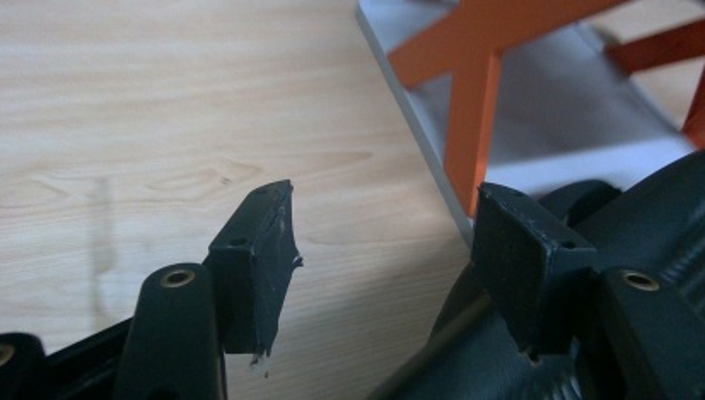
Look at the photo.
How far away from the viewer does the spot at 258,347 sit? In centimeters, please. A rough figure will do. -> about 8 cm
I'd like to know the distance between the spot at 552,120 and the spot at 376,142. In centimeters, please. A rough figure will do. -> about 15 cm
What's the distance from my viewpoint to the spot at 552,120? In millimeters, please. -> about 292 mm
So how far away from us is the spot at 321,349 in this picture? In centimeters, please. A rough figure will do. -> about 18 cm
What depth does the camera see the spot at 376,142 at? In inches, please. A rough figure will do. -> about 10 in
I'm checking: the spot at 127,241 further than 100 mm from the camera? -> yes
